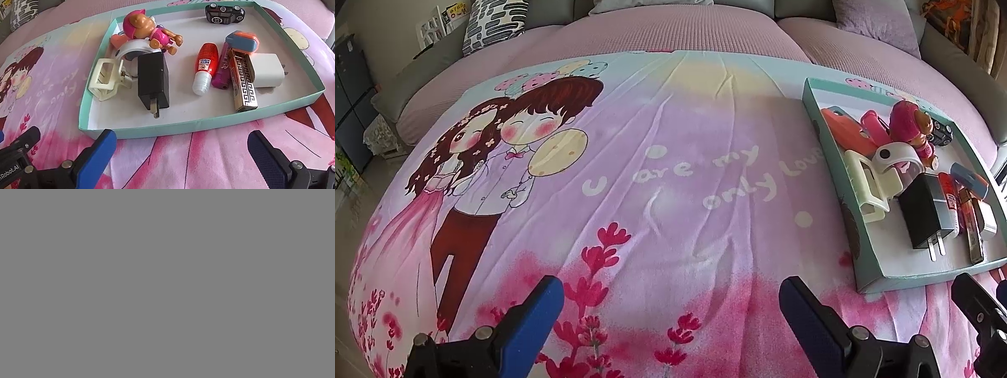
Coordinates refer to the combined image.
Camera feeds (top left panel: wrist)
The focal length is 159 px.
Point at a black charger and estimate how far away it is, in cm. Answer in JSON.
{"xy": [153, 79], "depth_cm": 15.5}
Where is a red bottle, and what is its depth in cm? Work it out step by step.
Position in the image: (206, 67)
Opposite edges: (194, 66), (215, 71)
Apparent size = √((215 - 194)² + (71 - 66)²) = 22 px
Physical size ≈ 2.5 cm
Distance = focal length × physical size / apparent size = 159 × 2.5 / 22 = 18.1 cm
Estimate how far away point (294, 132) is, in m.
0.137
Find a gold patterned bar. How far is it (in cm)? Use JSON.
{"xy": [244, 79], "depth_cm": 16.5}
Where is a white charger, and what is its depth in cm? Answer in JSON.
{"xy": [267, 70], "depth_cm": 16.2}
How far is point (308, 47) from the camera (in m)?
0.211
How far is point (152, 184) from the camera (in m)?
0.126
